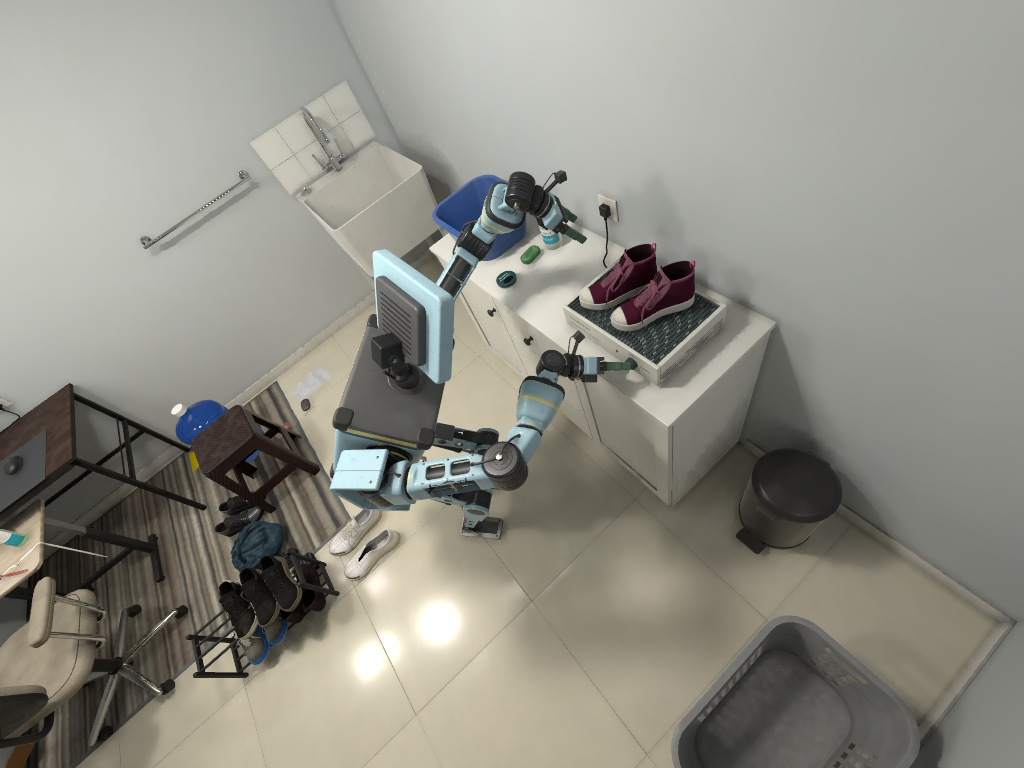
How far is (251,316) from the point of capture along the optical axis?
268.6 cm

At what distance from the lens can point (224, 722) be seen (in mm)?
1875

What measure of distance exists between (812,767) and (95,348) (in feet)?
11.455

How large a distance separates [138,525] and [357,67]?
9.537 feet

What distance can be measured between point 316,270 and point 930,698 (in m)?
3.329

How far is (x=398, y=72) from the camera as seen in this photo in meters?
2.047

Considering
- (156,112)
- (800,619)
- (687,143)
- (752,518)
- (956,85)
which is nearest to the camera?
(956,85)

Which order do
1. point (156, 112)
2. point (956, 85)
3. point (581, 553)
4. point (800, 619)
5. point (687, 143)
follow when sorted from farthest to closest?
point (156, 112) → point (581, 553) → point (800, 619) → point (687, 143) → point (956, 85)

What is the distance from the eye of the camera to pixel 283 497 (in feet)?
7.966

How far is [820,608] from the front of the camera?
150.8 centimetres

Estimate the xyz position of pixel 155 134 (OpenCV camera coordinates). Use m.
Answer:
(-1.615, -1.130, 1.988)

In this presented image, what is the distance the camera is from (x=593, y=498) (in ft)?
6.350

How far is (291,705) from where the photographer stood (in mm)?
1835

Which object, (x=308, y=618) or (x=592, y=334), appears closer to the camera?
(x=592, y=334)

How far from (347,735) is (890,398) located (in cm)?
217.3

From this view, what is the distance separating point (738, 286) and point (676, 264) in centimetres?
23.0

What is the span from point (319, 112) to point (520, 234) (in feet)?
4.781

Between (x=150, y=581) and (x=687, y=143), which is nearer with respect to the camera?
(x=687, y=143)

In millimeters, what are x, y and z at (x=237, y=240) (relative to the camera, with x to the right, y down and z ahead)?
(-1511, -790, 2416)

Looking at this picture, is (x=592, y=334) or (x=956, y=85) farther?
(x=592, y=334)

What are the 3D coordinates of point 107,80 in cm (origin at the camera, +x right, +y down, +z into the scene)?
(-167.1, -125.4, 181.4)

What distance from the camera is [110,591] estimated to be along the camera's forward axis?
95.42 inches

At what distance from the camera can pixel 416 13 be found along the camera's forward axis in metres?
1.608
